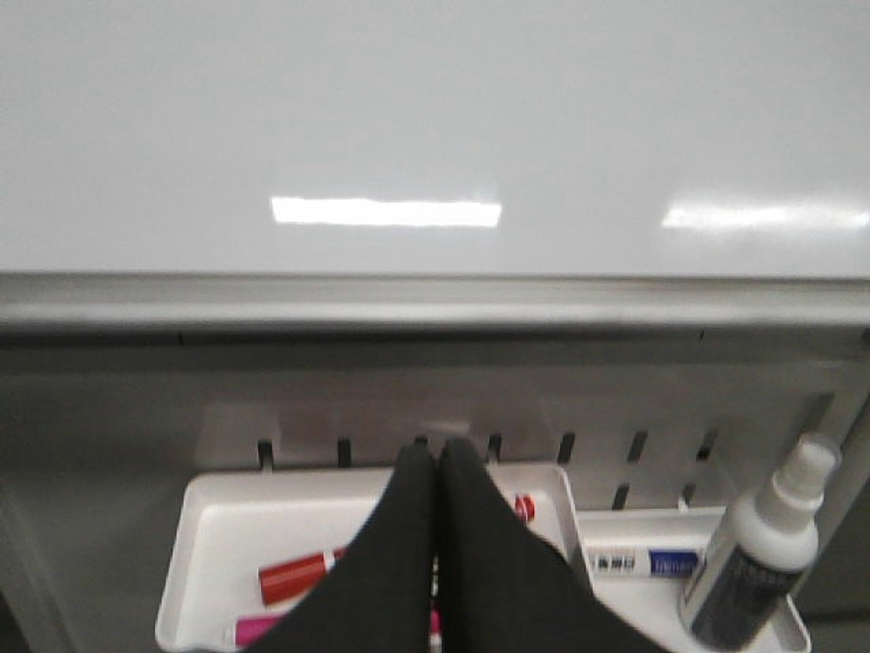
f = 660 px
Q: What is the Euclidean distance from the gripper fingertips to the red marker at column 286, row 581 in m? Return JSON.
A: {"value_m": 0.238}
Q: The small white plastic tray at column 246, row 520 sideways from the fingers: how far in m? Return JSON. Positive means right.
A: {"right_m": -0.098}
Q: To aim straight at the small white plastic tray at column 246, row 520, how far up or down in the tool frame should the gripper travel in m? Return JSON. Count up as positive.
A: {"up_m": -0.152}
